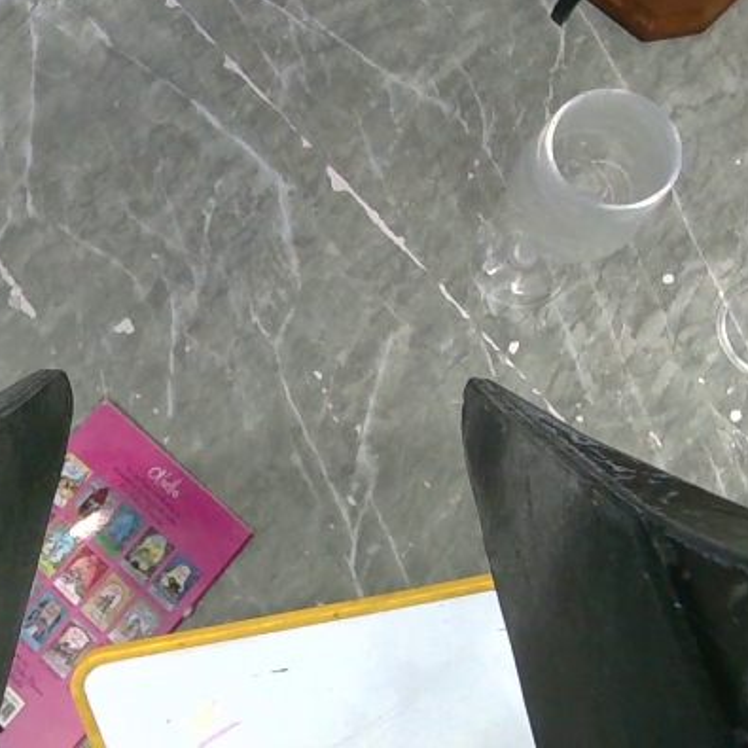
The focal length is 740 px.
1. What forward advance puts the fingertips level with the pink booklet at (x=141, y=538)? Report lengths in cm. A rough figure will do.
Something like 10 cm.
2. What distance lies between the whiteboard at (x=421, y=673) and the tips of the gripper? Report lengths in cm. A rough figure will do.
roughly 25 cm
3. For alignment with the pink booklet at (x=141, y=538), what lateral step should the arm take? Report lengths in cm. A rough figure will do.
Approximately 9 cm to the left.
